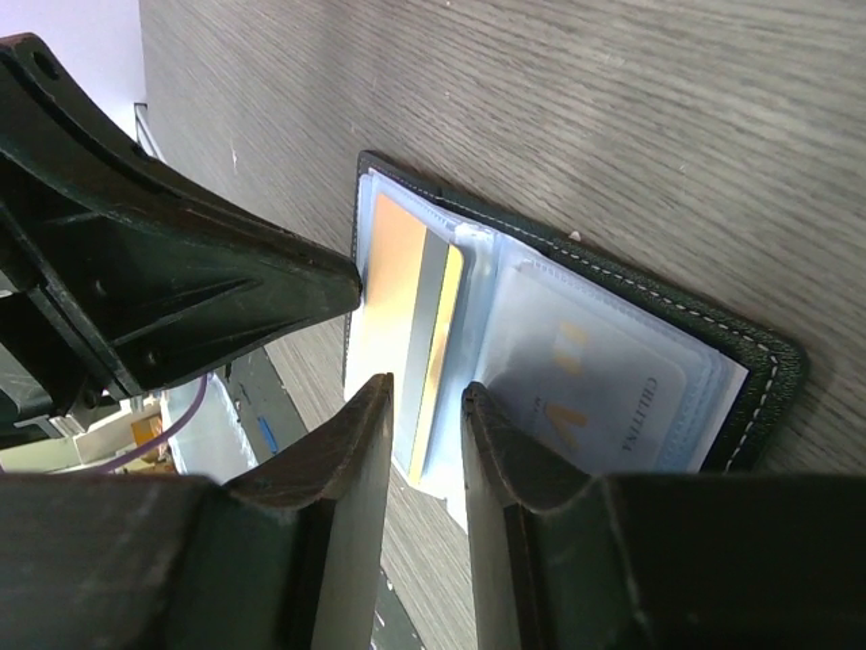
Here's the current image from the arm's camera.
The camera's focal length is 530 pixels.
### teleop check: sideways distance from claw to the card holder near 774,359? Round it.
right: 0.06 m

